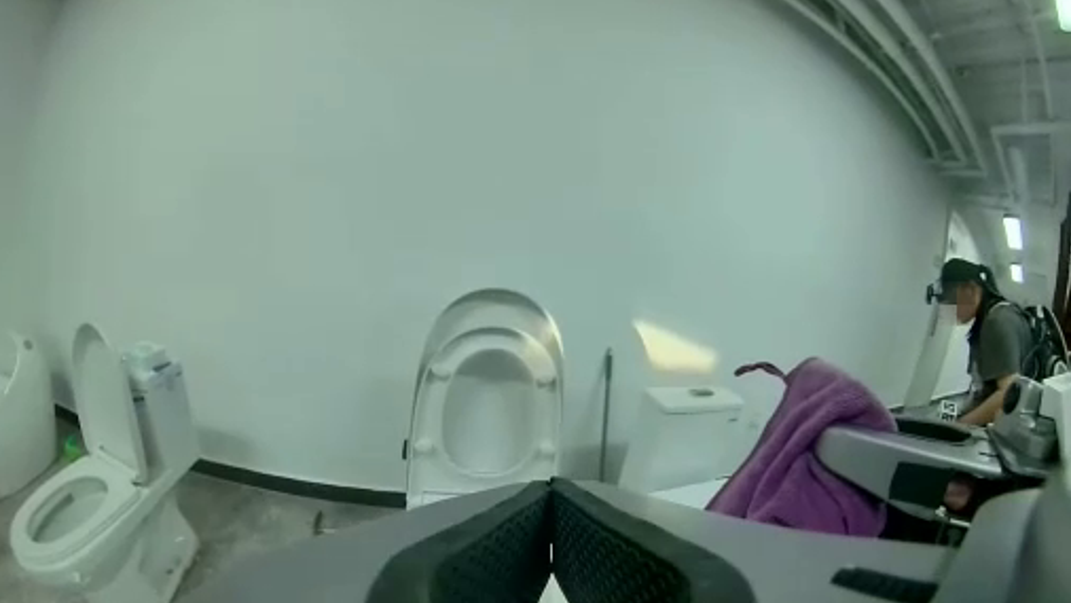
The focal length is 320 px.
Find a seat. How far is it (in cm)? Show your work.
Position in the image: (489, 350)
Opposite edges: (413, 413), (559, 413)
Size in pixels = 559 − 413 = 146 px
Physical size ≈ 36.6 cm
Depth = focal length × physical size / size in pixels = 320 × 36.6 / 146 = 80.2 cm
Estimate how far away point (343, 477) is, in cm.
111.8
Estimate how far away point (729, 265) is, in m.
1.25
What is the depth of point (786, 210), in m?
1.26
